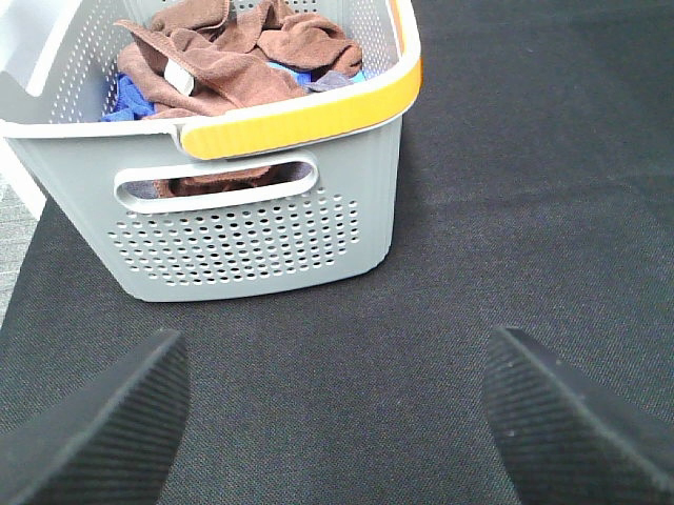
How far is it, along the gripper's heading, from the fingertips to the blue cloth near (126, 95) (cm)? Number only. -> 40
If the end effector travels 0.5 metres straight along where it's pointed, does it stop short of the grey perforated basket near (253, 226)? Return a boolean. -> False
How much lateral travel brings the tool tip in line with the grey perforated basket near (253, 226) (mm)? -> left: 52
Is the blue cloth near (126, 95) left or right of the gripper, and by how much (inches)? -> left: 7
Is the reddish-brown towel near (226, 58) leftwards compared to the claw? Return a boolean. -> True
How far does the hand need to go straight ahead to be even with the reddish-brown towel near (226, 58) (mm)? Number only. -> 359
